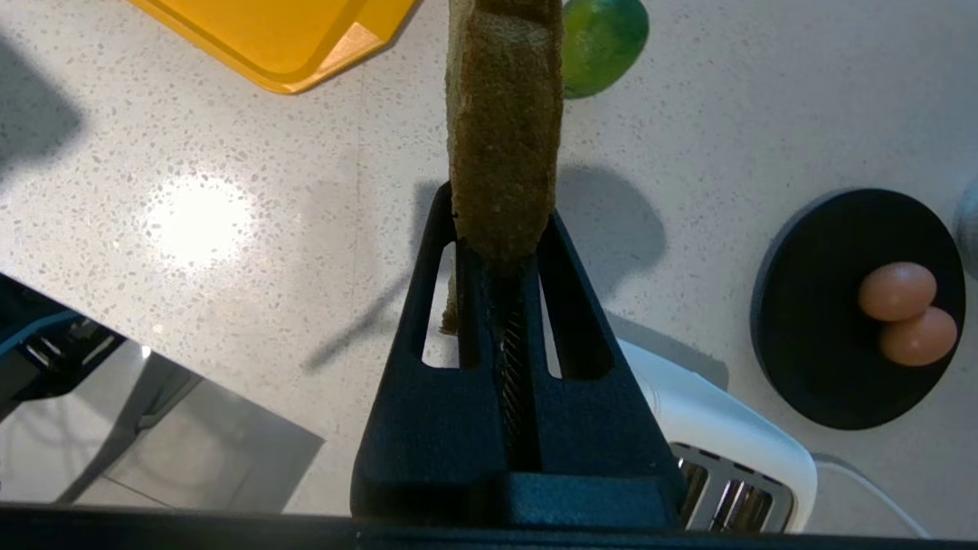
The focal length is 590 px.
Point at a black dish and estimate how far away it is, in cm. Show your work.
Pixel: (811, 307)
Edge pixels: (814, 421), (903, 195)
Size in pixels = sqrt((903 - 814)^2 + (421 - 195)^2) = 243 px
Real size: about 20.3 cm
Depth = focal length * real size / size in pixels = 590 * 20.3 / 243 = 49.3 cm
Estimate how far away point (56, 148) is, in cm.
37.5
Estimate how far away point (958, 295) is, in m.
0.509
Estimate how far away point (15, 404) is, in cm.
95.6
